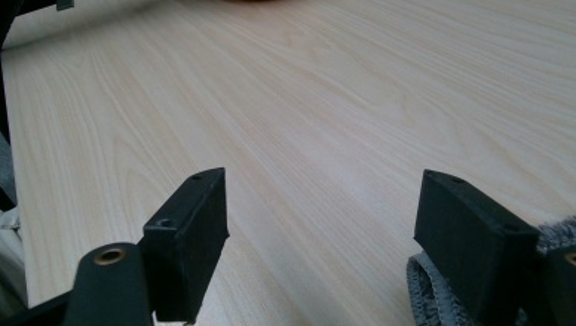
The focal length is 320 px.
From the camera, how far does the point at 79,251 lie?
0.176m

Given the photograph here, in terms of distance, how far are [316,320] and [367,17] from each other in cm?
28.1

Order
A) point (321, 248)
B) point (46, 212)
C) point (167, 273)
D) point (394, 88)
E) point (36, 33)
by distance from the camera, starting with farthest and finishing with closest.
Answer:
point (36, 33) > point (394, 88) > point (46, 212) > point (321, 248) > point (167, 273)

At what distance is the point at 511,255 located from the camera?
0.066 m

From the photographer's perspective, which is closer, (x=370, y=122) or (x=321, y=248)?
(x=321, y=248)

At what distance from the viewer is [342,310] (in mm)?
139

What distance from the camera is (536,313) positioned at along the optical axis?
0.202 feet

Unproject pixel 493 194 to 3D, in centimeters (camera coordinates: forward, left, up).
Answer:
(16.7, -10.7, -1.7)

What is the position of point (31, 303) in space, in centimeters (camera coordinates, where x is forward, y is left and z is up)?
(15.9, 12.7, -6.9)

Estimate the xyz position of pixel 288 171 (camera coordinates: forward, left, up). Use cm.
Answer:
(19.5, 0.0, -0.5)

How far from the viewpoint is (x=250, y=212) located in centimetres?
17.9

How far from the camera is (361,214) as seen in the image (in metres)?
0.169

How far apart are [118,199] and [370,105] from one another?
0.176 meters

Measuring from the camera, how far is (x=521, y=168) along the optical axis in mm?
175

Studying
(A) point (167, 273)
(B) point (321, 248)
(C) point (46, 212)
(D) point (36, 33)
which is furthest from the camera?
(D) point (36, 33)

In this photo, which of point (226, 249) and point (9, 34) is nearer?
point (226, 249)

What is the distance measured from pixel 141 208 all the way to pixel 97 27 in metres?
0.302

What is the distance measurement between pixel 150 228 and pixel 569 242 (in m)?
0.140

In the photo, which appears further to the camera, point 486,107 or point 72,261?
point 486,107

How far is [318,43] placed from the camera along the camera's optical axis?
29.1 centimetres

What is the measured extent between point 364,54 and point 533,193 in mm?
163

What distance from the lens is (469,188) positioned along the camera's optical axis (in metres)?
0.085

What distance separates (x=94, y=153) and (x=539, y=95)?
307 mm
